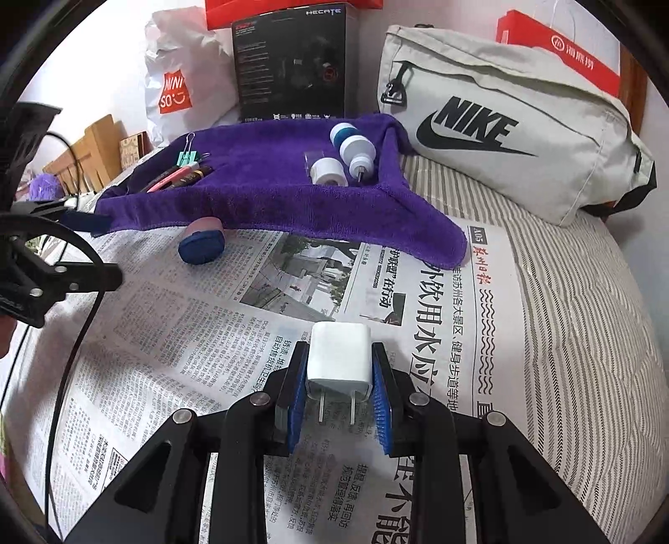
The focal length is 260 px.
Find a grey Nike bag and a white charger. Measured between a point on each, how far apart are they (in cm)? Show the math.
Grey Nike bag: pixel (507, 116), depth: about 18.2 cm
White charger: pixel (340, 348), depth: about 10.4 cm
Gap across the image: about 26.7 cm
Depth gap = 18.2 - 10.4 = 7.8 cm
Distance = sqrt(gap across the image^2 + depth gap^2) = sqrt(26.7^2 + 7.8^2) = 27.8 cm
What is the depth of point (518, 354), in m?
0.12
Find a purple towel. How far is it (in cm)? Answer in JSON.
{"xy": [268, 188], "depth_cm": 16.4}
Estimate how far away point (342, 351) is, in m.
0.10
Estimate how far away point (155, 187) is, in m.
0.23
